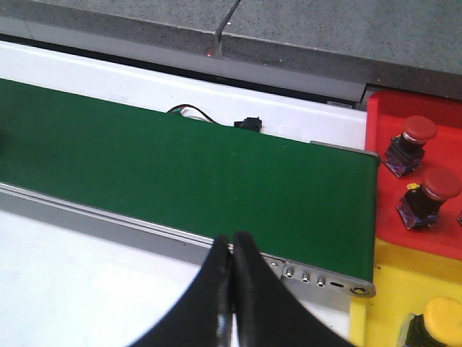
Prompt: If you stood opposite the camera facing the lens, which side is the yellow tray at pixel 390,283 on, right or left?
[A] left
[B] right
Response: A

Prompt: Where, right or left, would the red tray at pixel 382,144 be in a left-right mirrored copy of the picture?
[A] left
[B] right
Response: A

